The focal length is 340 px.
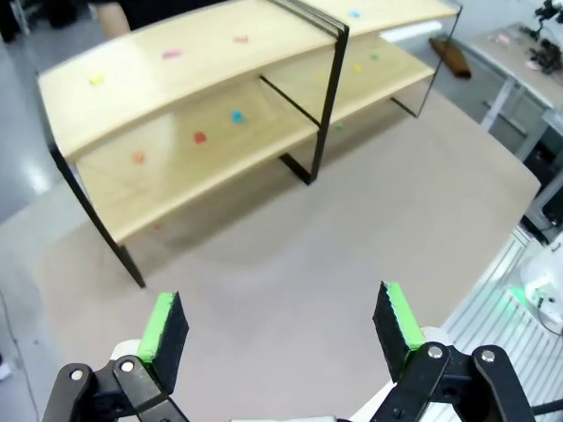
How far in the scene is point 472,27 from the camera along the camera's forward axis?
2814 mm

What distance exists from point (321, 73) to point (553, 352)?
95.2 cm

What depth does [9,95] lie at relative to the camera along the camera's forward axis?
2151mm

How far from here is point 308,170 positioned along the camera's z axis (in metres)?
0.760

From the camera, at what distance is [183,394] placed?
487 millimetres

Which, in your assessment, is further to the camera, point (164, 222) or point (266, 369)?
point (164, 222)

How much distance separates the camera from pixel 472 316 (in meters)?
0.737

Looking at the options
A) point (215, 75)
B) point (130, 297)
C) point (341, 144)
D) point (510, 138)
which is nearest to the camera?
point (215, 75)

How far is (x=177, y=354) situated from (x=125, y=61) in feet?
1.331

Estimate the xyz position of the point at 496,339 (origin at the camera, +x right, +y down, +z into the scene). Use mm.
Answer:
(533, 321, 699)

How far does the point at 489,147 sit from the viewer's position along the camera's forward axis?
866 millimetres

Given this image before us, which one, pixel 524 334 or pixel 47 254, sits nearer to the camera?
pixel 47 254

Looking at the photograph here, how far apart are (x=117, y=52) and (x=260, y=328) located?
0.486m

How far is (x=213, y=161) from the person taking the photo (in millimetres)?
541

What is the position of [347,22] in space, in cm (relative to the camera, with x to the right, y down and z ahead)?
(10.6, -30.2, 48.8)

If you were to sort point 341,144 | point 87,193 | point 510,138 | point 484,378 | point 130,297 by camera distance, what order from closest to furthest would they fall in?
1. point 484,378
2. point 87,193
3. point 130,297
4. point 341,144
5. point 510,138

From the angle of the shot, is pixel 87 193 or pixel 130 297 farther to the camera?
pixel 130 297

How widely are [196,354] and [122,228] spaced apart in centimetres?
23.9

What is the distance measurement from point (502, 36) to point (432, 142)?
1.488 m

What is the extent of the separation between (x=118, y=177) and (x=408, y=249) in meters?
0.560

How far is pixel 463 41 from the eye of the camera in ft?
9.858

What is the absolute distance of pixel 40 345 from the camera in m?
1.280

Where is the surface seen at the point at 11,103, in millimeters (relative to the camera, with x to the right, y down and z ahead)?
(-2197, -873, 2094)
